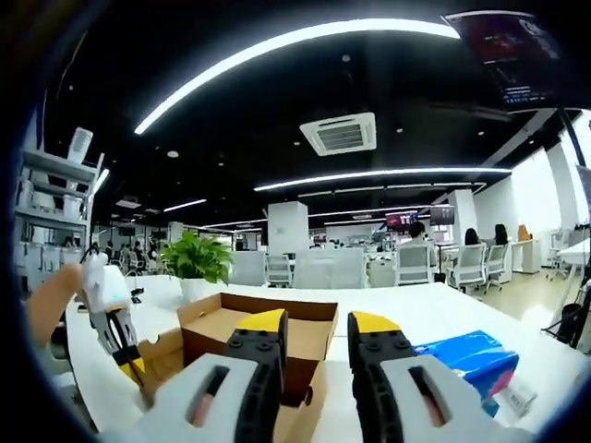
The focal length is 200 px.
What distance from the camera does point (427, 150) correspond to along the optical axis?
291.7 centimetres

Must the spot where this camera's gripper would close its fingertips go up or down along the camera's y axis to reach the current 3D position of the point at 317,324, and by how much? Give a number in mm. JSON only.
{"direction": "down", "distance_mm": 142}

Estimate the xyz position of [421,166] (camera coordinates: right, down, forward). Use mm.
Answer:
(2372, -1255, 3536)

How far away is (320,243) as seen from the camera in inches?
196.54

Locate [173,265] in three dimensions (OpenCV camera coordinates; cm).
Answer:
(-60.0, 17.5, 68.2)

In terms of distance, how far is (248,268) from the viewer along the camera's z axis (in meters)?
1.994

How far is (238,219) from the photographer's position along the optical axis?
489.1cm

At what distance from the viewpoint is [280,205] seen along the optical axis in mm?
5296

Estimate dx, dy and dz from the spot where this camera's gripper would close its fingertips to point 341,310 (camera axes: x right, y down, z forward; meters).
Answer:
(0.109, 0.279, 0.576)

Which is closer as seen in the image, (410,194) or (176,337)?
(176,337)

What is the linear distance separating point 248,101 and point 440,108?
2497mm

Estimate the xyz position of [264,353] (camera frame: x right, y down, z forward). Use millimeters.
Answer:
(-18, 51, 63)

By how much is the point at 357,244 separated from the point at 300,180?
205.3 cm

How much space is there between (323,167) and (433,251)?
2486mm

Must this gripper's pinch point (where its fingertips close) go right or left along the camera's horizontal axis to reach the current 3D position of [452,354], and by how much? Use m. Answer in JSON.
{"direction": "right", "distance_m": 0.141}

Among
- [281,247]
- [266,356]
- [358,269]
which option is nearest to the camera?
[266,356]

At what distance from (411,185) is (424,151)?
68.66 inches

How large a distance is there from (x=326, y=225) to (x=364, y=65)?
396.5 cm

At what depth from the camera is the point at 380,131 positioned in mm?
2526

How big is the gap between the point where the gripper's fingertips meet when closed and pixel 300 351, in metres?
0.183

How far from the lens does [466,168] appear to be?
10.732ft

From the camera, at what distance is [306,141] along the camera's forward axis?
2790 millimetres

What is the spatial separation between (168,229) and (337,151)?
17.242ft

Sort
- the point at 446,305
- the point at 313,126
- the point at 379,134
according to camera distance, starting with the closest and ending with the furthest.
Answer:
1. the point at 446,305
2. the point at 313,126
3. the point at 379,134

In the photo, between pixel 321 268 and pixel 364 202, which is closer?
pixel 321 268

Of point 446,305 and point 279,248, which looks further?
point 279,248

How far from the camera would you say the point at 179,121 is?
190.5 cm
